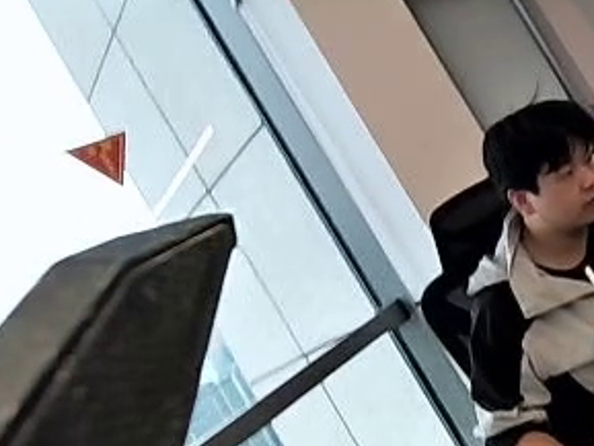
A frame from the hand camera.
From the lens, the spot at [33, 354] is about 0.069 metres away.
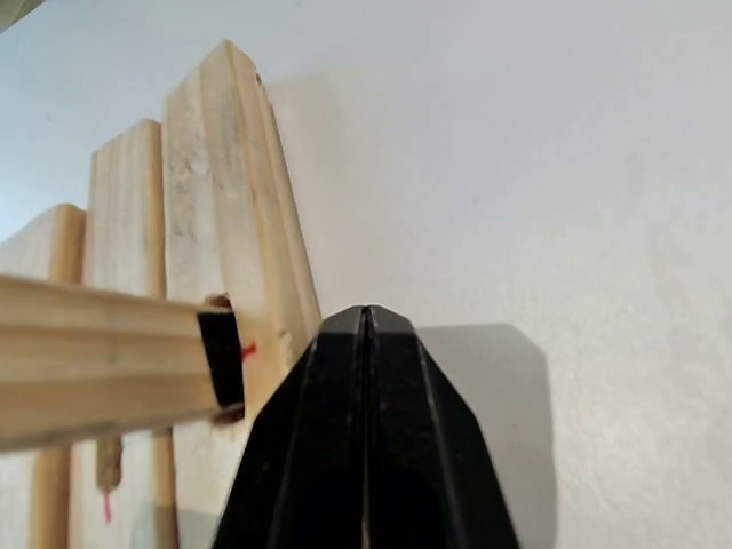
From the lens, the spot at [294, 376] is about 0.071 metres away.
